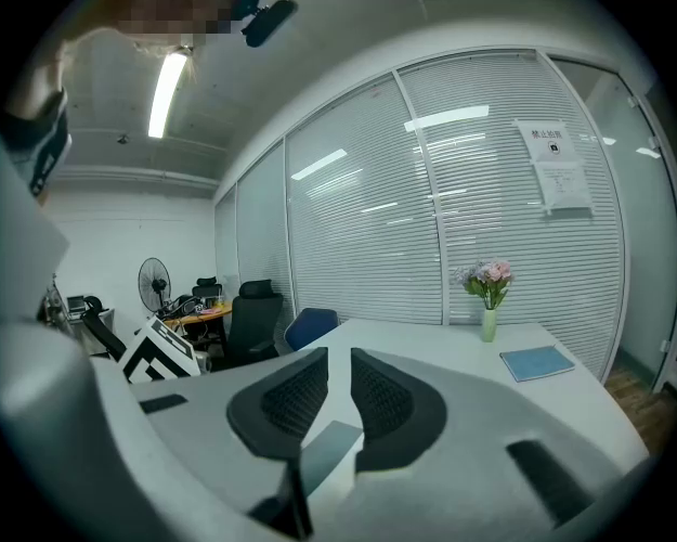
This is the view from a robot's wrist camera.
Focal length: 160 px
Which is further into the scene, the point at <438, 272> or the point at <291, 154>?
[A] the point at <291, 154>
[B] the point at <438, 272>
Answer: A
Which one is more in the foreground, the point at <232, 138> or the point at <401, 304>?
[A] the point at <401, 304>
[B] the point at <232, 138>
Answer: A
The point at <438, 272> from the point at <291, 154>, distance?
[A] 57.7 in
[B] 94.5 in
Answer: A
